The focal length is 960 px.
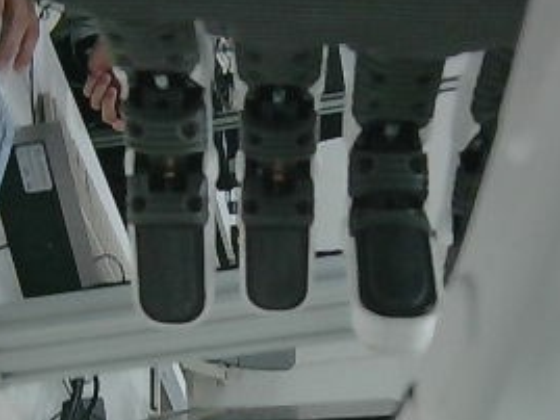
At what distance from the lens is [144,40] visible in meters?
0.168

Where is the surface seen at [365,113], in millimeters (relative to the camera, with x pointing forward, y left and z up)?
(182, -16, 18)

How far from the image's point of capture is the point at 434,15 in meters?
0.107

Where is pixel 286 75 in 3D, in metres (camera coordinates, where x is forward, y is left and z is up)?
(0.194, -0.001, 0.027)

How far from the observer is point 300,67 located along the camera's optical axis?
19.0cm

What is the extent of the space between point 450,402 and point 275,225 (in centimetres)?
12.9

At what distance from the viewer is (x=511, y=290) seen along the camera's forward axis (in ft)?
0.331

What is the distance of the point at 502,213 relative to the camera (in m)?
0.099

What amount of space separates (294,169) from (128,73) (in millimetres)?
57

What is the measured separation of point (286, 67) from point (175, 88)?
2.2 centimetres

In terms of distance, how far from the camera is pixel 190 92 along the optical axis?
0.188m

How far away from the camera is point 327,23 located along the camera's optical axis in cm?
10.8

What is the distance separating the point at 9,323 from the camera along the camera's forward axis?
2.426 feet

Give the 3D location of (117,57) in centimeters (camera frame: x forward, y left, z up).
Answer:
(17.7, 2.9, 2.8)

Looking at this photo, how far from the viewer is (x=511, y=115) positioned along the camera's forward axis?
0.317ft
